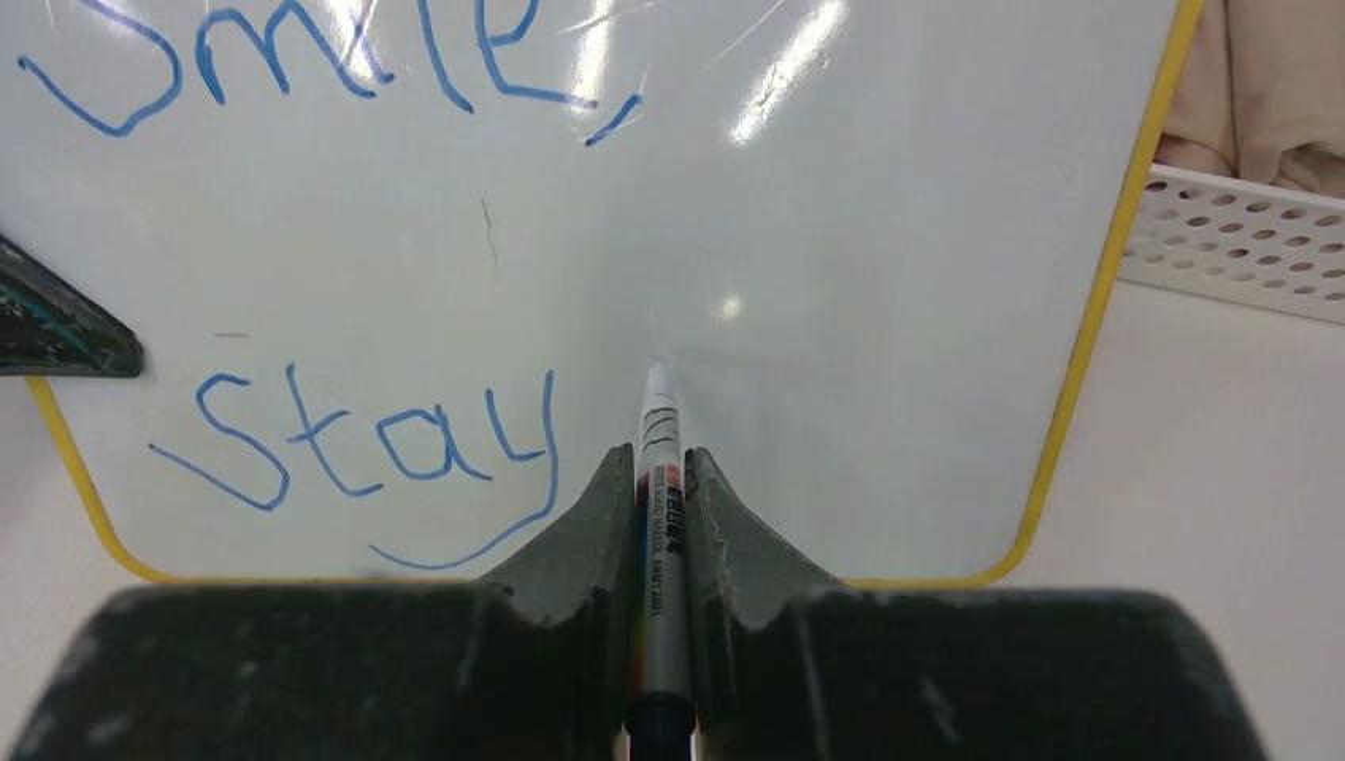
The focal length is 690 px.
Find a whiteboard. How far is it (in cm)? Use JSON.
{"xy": [408, 206], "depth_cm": 20.1}
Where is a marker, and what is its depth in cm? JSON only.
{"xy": [660, 712], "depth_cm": 8.2}
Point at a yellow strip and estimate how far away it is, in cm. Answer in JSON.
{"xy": [1150, 146], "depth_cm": 19.7}
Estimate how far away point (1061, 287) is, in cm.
21.8
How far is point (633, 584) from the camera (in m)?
0.105
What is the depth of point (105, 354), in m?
0.214
